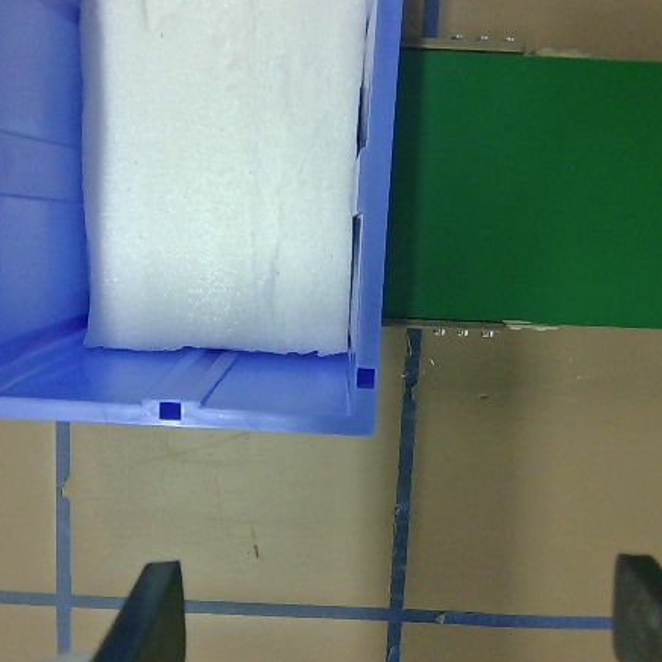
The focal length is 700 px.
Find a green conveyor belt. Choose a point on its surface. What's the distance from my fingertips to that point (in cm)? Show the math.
Where the fingertips would meet: at (392, 575), depth: about 16.0 cm
Green conveyor belt: at (571, 192), depth: about 39.6 cm
Forward = object depth - fingertip depth = 39.6 - 16.0 = 23.6 cm
Right of the fingertips: about 11.9 cm
Down from the fingertips: about -13.1 cm
Straight-line distance = sqrt(forward^2 + right^2 + down^2) = sqrt(23.6^2 + 11.9^2 + (-13.1)^2) = 29.5 cm
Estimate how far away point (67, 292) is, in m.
0.428
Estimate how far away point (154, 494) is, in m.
0.497
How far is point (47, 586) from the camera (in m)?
0.508
